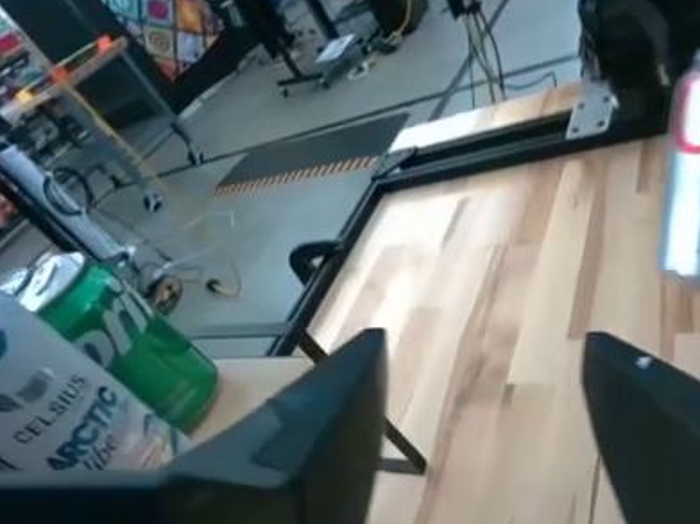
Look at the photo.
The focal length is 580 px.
Q: Does the spot at (90, 363) sit beyond the 0.4 meters mark from the camera?
A: No
Q: Distance of the spot at (33, 363) relative to the spot at (54, 40), in m?
A: About 5.01 meters apart.
Q: Please tell me the depth of the spot at (163, 285) as seen from the camera. Answer in m.
A: I'd estimate 3.17 meters.
Q: Give me the depth of the spot at (226, 188). Answer in m.
A: 3.76 meters.
Q: Are the camera and the spot at (33, 363) separated by more than 0.66 meters?
A: No
